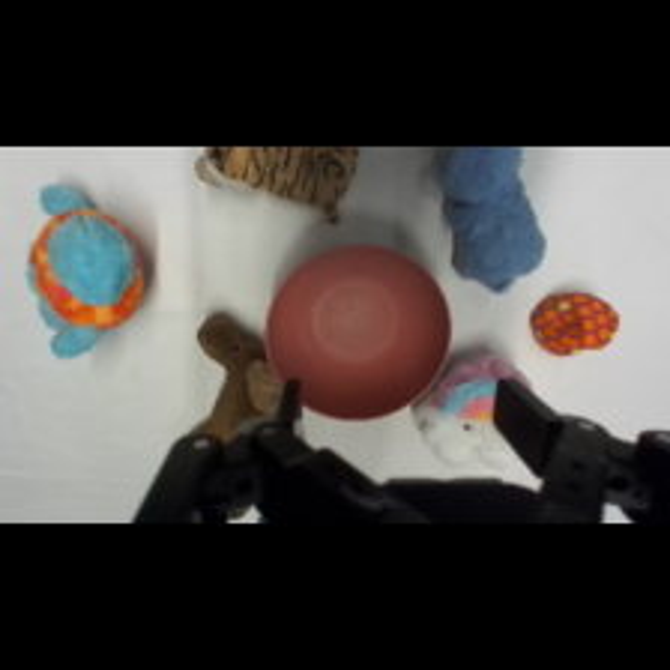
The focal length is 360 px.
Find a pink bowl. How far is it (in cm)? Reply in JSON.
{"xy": [366, 330], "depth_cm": 39.8}
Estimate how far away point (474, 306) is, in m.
0.396
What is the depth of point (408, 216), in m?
0.366
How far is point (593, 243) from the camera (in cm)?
37.6
